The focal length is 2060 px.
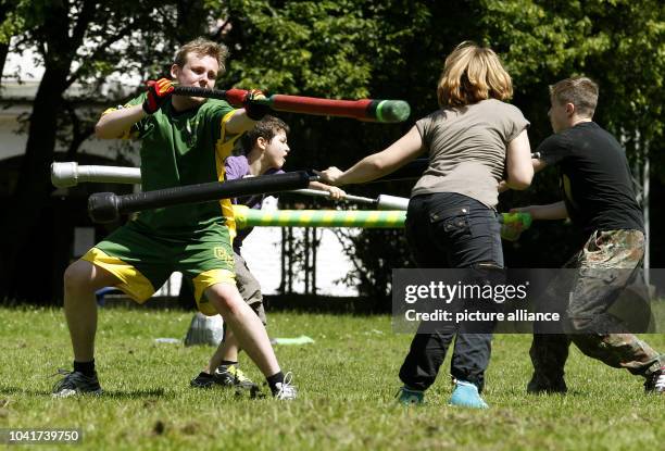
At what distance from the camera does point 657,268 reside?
171 feet

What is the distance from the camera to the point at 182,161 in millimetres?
10895

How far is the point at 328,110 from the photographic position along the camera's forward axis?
365 inches

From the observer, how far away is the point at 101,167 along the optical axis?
46.2 ft

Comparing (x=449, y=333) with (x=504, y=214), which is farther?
(x=504, y=214)

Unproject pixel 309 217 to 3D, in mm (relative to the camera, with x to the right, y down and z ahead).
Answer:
(-193, -63, 17057)

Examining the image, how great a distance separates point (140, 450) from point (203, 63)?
155 inches

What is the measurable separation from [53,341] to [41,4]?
8.65m

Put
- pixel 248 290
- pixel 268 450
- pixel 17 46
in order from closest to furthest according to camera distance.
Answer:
pixel 268 450, pixel 248 290, pixel 17 46

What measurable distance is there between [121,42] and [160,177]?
25.2m

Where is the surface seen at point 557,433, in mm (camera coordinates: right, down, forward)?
(896, 825, 8204)

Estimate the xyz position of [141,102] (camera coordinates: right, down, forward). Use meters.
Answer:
(-1.01, -0.65, 10.94)

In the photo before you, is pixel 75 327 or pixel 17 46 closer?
pixel 75 327

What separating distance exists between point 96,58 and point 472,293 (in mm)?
23498

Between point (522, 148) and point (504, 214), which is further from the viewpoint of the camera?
point (504, 214)

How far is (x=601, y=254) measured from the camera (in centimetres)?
1219

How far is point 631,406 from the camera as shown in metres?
10.6

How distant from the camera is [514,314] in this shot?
939 inches

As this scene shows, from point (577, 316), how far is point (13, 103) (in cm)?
2923

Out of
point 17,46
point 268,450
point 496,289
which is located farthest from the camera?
point 17,46

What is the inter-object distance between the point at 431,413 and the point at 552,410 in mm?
1096

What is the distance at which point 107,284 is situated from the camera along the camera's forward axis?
10895 millimetres

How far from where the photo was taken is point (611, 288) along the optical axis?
39.9ft
